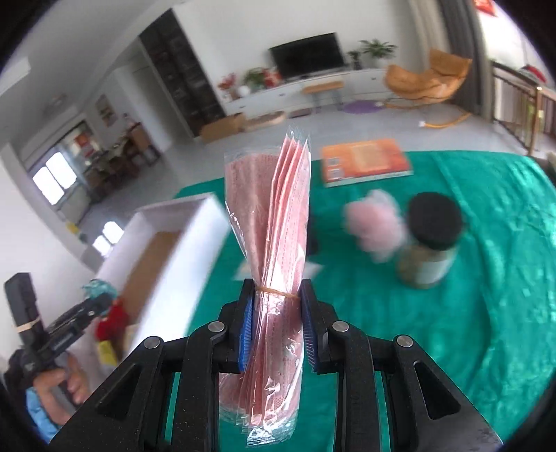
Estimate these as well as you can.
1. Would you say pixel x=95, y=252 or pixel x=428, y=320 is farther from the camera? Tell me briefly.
Pixel x=95, y=252.
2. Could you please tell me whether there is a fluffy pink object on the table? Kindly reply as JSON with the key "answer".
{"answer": "yes"}
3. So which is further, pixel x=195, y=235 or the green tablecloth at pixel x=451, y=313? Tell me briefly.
That's pixel x=195, y=235.
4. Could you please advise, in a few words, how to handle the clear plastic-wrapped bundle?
Grip it gently around the middle, please.
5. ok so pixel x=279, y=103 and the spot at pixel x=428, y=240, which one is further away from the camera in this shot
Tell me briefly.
Farther: pixel x=279, y=103
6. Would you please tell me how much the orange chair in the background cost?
Sorry, I can't tell from the photo.
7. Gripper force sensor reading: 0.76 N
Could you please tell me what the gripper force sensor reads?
The gripper force sensor reads 0.76 N.
